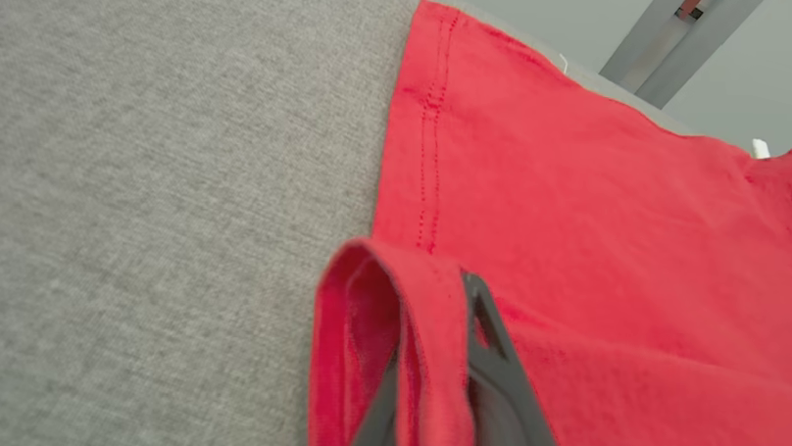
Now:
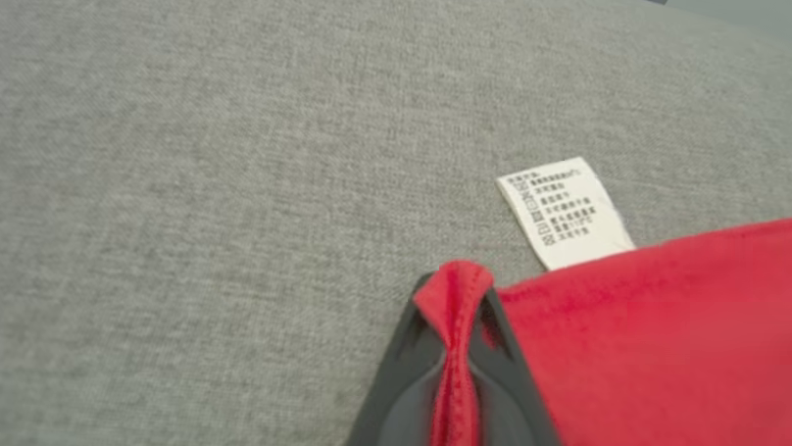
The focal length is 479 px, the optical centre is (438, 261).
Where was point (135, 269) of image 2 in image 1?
[239, 91]
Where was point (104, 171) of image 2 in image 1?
[230, 38]
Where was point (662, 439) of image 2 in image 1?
[539, 287]
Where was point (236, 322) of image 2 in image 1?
[294, 138]
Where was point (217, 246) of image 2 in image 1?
[291, 99]
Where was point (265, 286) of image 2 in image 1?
[315, 128]
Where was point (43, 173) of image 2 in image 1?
[192, 26]
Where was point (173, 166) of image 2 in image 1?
[272, 51]
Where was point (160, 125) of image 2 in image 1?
[269, 29]
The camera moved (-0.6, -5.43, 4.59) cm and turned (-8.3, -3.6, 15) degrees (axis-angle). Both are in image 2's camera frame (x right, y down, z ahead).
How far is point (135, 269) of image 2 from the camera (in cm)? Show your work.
Match in image 1: (239, 91)
Lens distortion: small
Corrected for the turn = (239, 91) rotated by (8.3, 3.6, -15) degrees = (216, 72)
Disparity in y = 72 − 269 = -197 px
Pixels from centre = 72 − 261 = -189 px
Depth = (focal length × move down − pixels from centre × move ahead) / disparity = (479 × (-5.43) − (-189) × 4.59) / (-197) = (-2600.97 − (-867.51)) / (-197) = -1733.46 / (-197) = 8.8 cm
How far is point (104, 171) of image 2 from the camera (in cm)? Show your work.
Match in image 1: (230, 38)
Lens distortion: small
Corrected for the turn = (230, 38) rotated by (8.3, 3.6, -15) degrees = (190, 19)
Disparity in y = 19 − 171 = -152 px
Pixels from centre = 19 − 261 = -242 px
Depth = (focal length × move down − pixels from centre × move ahead) / disparity = (479 × (-5.43) − (-242) × 4.59) / (-152) = (-2600.97 − (-1110.78)) / (-152) = -1490.19 / (-152) = 9.8 cm
